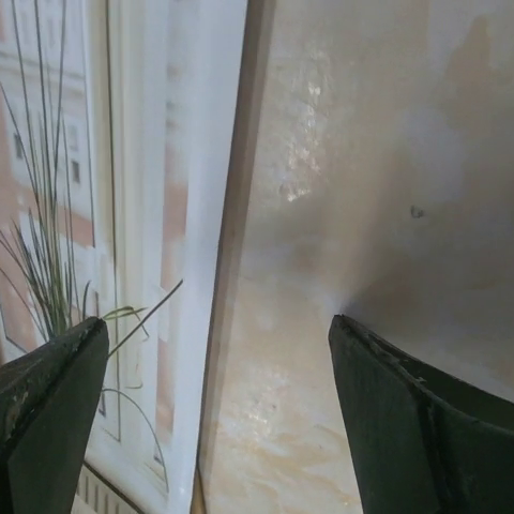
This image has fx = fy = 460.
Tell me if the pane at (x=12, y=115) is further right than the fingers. No
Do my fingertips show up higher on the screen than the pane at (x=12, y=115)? No
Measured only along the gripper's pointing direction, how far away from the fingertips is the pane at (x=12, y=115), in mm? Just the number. 102
